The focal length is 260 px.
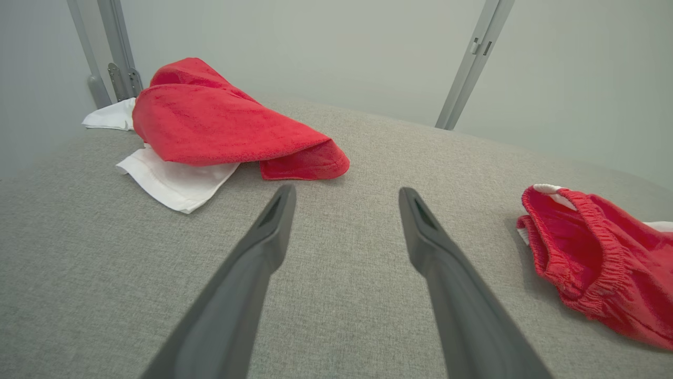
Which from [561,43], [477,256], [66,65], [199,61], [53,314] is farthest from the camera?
[561,43]

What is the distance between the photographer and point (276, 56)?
0.69m

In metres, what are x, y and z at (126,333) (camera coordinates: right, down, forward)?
(-0.127, 0.091, 0.148)

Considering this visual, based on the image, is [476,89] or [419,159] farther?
[476,89]

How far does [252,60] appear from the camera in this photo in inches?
27.46

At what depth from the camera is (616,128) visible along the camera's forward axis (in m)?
0.72

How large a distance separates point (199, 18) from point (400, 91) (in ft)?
1.85

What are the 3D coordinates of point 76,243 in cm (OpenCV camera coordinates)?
(-19.3, 4.5, 18.2)

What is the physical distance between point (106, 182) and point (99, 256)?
0.274 feet

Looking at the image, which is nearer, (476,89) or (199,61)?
(199,61)

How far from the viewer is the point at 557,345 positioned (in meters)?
0.18

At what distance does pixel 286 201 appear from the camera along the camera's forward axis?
0.307 feet

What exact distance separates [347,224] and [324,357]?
0.338ft

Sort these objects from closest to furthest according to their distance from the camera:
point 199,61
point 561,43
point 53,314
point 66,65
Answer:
point 53,314 < point 199,61 < point 66,65 < point 561,43

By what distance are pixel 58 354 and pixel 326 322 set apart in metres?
0.16

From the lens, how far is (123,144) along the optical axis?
279 mm

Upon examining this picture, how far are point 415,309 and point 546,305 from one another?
11.6 centimetres

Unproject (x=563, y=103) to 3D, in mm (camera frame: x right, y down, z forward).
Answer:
(641, -224, 697)

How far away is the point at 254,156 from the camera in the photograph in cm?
22.1

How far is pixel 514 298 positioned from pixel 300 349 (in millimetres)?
172

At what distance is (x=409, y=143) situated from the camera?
14.60 inches

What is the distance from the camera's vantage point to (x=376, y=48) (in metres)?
0.66

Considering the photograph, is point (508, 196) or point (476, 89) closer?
point (508, 196)
